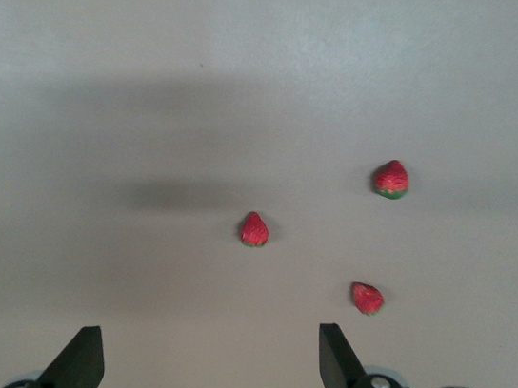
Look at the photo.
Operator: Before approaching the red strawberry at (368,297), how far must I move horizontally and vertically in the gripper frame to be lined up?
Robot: Right: 15.8 cm and down: 7.8 cm
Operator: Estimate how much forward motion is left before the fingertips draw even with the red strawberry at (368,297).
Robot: ~23.0 cm
